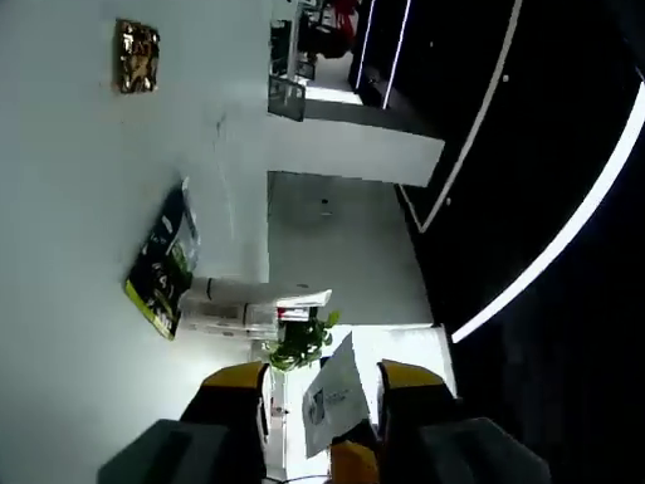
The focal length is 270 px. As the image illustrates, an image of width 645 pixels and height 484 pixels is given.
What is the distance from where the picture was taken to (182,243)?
28.8 centimetres

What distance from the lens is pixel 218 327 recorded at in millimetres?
318

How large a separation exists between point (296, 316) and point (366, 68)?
663.2 centimetres

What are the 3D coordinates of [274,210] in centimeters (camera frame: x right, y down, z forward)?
(-63.8, -41.9, 349.0)

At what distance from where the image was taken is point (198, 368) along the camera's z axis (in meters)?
0.34

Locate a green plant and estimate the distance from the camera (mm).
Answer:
[301, 341], 1033 mm

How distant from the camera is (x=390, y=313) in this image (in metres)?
2.86

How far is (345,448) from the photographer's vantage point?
0.348 feet

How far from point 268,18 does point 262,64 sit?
17.3 cm

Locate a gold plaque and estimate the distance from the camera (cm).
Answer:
[136,57], 13.0 cm

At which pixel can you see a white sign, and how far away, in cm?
(332, 396), 13.4 cm

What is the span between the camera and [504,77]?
5.979ft

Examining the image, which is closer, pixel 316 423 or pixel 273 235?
pixel 316 423

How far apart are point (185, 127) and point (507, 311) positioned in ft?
9.17

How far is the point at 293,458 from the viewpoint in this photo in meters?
1.79

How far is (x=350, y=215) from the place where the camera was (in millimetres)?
3676

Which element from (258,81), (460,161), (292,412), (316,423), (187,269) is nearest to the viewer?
(316,423)

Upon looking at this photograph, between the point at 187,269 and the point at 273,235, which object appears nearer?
the point at 187,269

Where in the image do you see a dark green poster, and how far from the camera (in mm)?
[165, 265], 243 mm

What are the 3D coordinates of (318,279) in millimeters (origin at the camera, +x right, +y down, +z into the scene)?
(-43, 424, 2975)

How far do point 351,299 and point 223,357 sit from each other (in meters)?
2.48

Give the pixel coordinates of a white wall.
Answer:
[58, 192]
